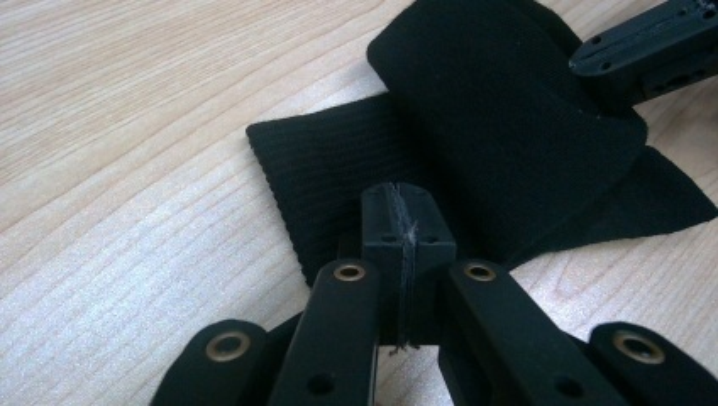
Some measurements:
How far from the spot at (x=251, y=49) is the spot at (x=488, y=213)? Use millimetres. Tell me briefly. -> Around 109 mm, point to point.
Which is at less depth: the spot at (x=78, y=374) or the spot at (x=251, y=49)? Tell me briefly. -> The spot at (x=78, y=374) is in front.
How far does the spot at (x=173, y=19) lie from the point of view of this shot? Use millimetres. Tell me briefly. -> 146 mm, roughly.
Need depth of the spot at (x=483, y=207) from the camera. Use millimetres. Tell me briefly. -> It's 97 mm away.
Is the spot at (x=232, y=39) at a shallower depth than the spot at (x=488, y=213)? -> no
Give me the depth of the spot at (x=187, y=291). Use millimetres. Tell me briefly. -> Roughly 105 mm from the viewpoint.
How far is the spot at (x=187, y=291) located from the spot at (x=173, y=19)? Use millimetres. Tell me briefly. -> approx 110 mm
